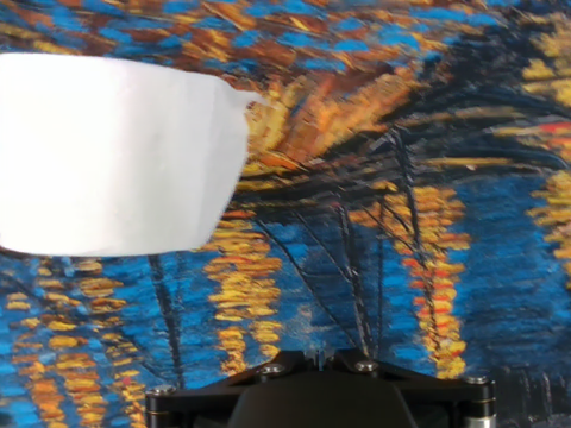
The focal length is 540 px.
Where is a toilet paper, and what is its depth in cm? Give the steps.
Pixel: (121, 131)
Edges: (125, 61), (125, 255)
Span in the image = 255 - 61 = 194 px
Physical span ~ 10.5 cm
Distance from the camera = focal length * physical span / span in the image = 540 * 10.5 / 194 = 29.2 cm
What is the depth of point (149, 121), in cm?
30.1
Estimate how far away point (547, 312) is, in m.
0.390
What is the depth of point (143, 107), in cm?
29.8
